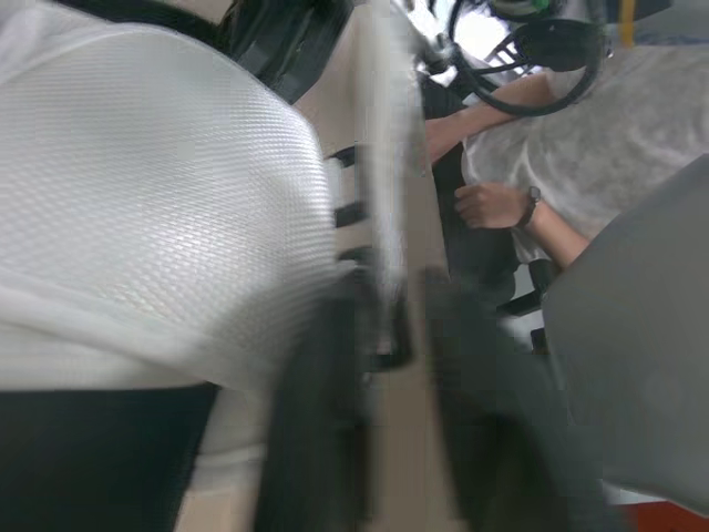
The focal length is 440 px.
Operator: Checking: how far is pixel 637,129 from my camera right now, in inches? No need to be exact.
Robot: 26in
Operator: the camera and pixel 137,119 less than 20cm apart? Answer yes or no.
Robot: yes
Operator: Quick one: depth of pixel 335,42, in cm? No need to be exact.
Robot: 14cm
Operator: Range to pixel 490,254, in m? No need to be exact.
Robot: 0.84m
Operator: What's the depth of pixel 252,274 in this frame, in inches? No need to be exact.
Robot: 4in
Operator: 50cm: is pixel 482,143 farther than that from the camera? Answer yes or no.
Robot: yes
